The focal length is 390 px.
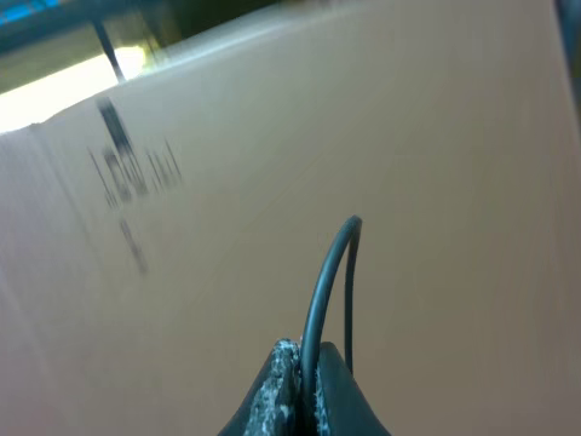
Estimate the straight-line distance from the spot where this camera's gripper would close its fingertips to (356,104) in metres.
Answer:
0.470

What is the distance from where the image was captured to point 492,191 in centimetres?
53.0

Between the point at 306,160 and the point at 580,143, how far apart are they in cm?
38.0

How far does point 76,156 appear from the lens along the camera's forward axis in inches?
21.41

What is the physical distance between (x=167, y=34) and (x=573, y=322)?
7.866 feet

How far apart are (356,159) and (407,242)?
0.451 ft

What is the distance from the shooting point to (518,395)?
57.5cm

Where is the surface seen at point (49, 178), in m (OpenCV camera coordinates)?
(-0.326, -0.053, 0.549)

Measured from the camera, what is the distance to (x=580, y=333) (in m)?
0.559

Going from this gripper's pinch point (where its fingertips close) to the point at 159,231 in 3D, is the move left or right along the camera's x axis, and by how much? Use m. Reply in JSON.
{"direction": "left", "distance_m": 0.186}

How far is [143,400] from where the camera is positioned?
59.0cm

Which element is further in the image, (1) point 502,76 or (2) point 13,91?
(2) point 13,91

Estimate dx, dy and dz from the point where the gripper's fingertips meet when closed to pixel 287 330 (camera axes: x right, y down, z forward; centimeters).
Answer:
(-0.9, 12.7, 47.3)

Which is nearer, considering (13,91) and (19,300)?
(19,300)

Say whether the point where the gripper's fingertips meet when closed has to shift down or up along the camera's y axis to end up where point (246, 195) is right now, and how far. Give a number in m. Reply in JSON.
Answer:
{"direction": "up", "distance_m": 0.065}

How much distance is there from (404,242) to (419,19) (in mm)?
297

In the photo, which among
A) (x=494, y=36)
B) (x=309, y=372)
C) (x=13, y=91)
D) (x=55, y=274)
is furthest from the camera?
(x=13, y=91)

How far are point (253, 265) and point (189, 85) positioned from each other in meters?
0.257

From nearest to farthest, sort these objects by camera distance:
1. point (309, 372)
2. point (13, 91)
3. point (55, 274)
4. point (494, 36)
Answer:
point (309, 372), point (494, 36), point (55, 274), point (13, 91)

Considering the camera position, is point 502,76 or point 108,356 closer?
point 502,76

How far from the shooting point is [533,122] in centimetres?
51.5

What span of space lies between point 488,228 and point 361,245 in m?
0.182

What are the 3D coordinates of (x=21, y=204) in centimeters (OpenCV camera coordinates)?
(-36.7, -1.9, 55.5)

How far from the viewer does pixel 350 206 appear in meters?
0.539

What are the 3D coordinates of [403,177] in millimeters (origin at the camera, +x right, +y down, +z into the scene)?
(156, -56, 531)

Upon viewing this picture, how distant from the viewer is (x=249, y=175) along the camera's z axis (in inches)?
21.17

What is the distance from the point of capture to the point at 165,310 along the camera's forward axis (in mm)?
570
